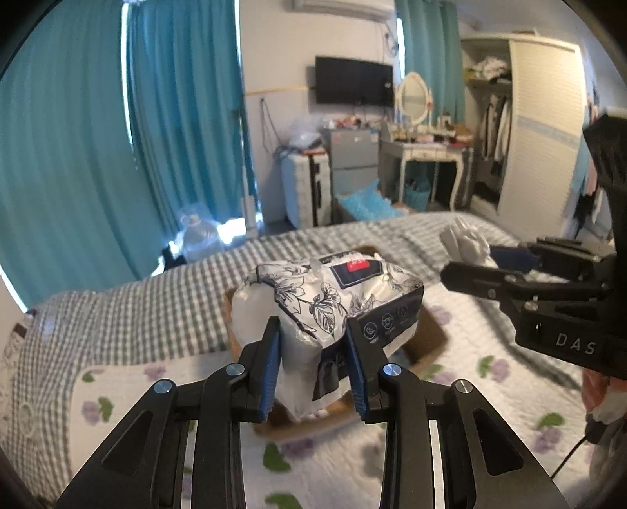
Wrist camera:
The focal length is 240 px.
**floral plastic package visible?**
yes

